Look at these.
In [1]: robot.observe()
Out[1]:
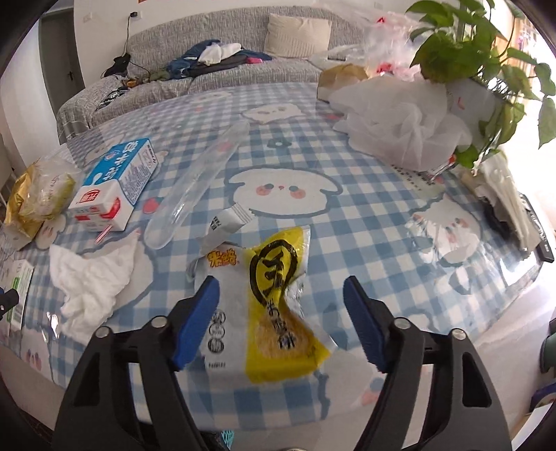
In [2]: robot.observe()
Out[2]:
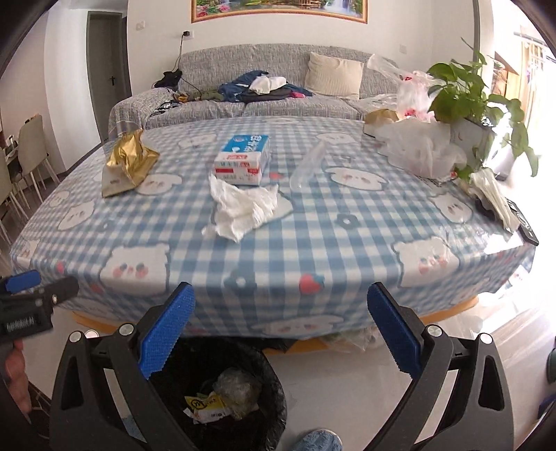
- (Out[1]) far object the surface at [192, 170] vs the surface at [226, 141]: surface at [226, 141]
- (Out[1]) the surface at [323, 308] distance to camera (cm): 13.2
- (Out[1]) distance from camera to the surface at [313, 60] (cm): 32.2
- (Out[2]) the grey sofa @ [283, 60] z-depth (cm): 132.3
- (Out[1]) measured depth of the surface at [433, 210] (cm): 19.0
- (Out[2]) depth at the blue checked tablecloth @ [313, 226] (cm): 24.9
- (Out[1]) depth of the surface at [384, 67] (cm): 29.2
